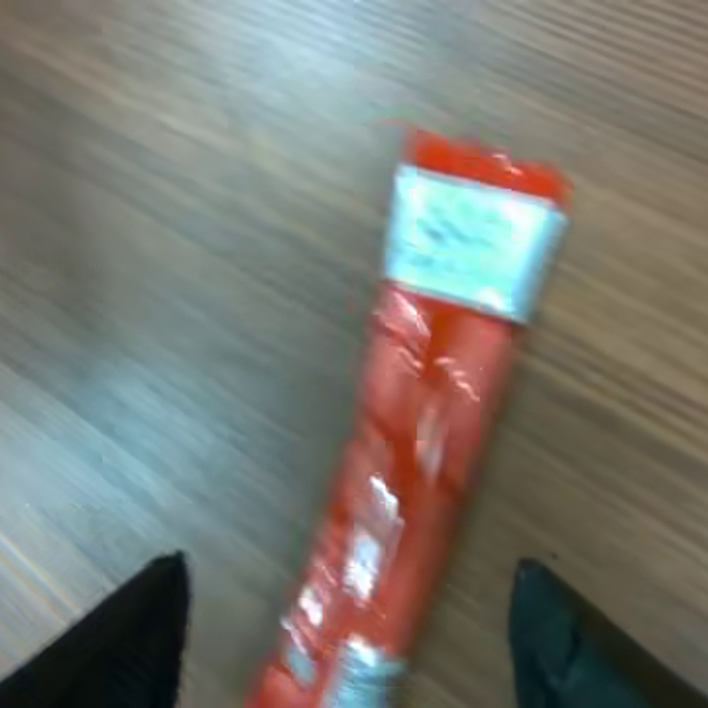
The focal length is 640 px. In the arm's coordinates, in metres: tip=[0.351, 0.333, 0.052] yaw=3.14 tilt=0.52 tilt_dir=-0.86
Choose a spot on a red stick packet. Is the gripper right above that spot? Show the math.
Red stick packet: pixel (482, 205)
Spot straight below the gripper: (430, 496)
Error right in the picture ≈ 0.011 m
Error up in the picture ≈ 0.066 m
Picture right, in the arm's axes = (cos(yaw), sin(yaw)) = (cos(3.14), sin(3.14)) = (-1.000, 0.002)
Picture up, in the arm's axes = (-sin(yaw), cos(yaw)) = (-0.002, -1.000)
Move = error right · picture right + error up · picture up = 0.011 · (-1.000, 0.002) + 0.066 · (-0.002, -1.000) = (-0.011, -0.066) m
Target = tip + move = (0.351, 0.333) + (-0.011, -0.066) = (0.340, 0.267) m
Length of the move = √((-0.011)² + (-0.066)²) = 0.067 m
Lined up (within 0.02 m)? 0.067 ≥ 0.02, so no
